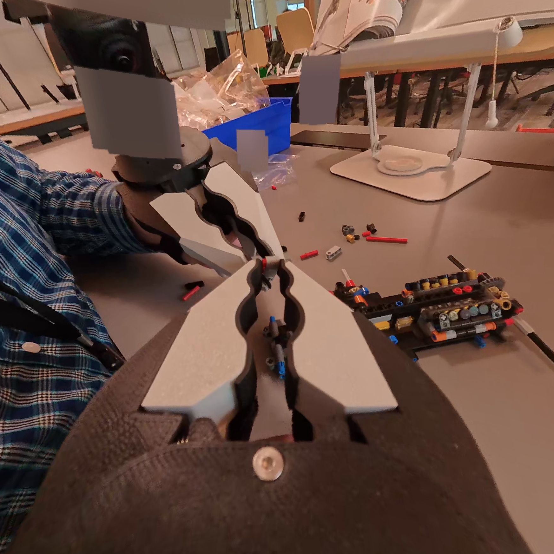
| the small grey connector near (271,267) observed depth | 15.2 centimetres |
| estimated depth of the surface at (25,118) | 134.2 centimetres |
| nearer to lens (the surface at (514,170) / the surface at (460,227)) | The surface at (460,227) |
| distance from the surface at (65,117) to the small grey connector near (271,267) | 199.5 centimetres |
